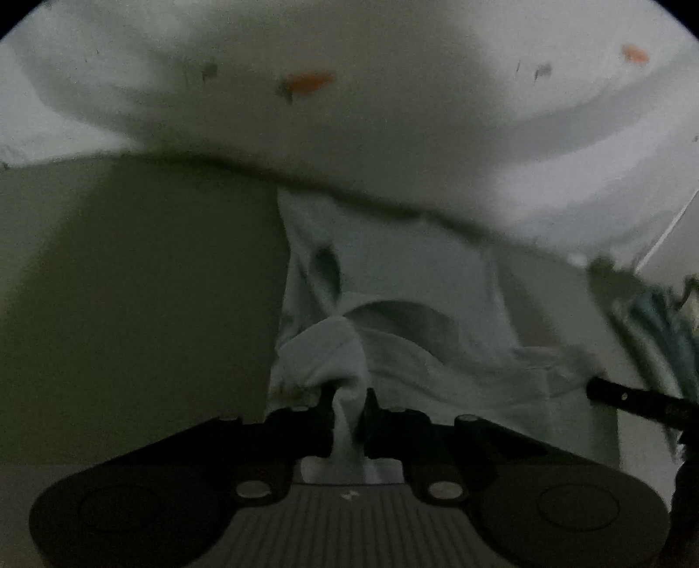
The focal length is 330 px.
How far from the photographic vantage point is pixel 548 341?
0.384 metres

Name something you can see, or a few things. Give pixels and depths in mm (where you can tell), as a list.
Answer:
- striped folded cloth [655,315]
- white duvet [349,109]: 364 mm
- olive-grey sheet [130,284]: 248 mm

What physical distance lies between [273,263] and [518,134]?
38.2 cm

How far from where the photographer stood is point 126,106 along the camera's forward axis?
1.097 ft

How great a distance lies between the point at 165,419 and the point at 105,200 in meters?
0.300

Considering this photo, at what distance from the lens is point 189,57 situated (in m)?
0.292

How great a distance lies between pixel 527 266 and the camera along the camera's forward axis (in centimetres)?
51.1

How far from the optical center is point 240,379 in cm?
23.0

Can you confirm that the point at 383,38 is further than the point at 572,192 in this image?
No

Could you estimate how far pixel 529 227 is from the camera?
0.532m

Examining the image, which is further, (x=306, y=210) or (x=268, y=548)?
(x=306, y=210)

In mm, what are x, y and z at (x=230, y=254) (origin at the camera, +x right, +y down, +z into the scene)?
(-117, -57, 313)

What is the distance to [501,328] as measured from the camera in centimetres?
36.5

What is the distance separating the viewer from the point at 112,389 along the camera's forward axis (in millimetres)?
186

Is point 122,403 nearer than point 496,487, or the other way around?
point 496,487

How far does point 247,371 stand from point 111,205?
0.283m

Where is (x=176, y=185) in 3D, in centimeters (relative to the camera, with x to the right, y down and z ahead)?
(-22.3, -16.4, 36.6)

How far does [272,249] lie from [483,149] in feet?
1.085
